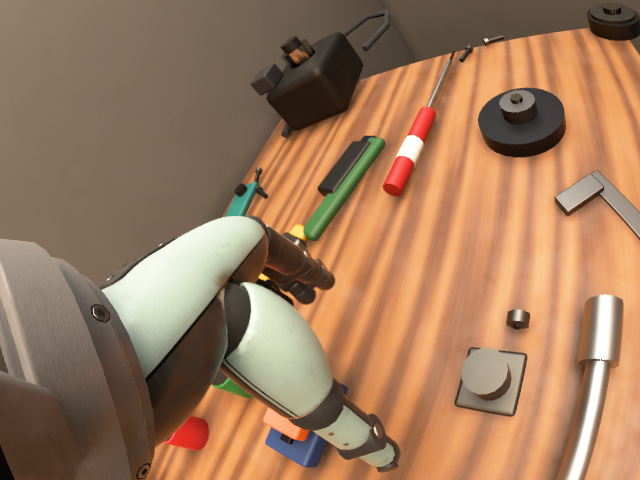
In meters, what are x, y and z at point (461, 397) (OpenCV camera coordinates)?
(0.118, 0.132, 0.238)

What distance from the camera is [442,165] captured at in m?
0.41

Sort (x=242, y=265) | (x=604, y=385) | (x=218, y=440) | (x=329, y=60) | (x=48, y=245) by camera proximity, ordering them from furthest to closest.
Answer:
(x=329, y=60) > (x=48, y=245) > (x=218, y=440) > (x=604, y=385) > (x=242, y=265)

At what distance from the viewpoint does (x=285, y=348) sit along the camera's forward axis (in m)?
0.09

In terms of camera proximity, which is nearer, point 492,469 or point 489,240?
point 492,469

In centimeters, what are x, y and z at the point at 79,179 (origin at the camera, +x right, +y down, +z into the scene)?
(-43.2, -10.9, 47.9)

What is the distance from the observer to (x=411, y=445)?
244 mm

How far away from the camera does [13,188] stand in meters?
0.38

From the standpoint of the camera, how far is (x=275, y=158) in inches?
28.42

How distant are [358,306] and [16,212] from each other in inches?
22.37

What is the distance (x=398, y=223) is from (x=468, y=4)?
1430mm

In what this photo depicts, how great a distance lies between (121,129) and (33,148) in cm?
18.0

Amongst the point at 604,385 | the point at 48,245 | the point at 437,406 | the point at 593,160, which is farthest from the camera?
the point at 48,245

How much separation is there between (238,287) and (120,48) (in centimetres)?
69.6

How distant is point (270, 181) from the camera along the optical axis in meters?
0.67

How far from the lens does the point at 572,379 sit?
0.19 metres

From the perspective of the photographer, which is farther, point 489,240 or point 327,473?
point 489,240

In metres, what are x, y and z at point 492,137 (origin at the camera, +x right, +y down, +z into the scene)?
(0.211, -0.126, 0.355)

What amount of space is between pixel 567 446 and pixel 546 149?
0.32m

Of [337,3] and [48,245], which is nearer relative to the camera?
[48,245]

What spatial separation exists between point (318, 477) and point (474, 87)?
0.58 meters

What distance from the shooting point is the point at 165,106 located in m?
0.60

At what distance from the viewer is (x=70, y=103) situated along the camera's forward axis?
451 mm
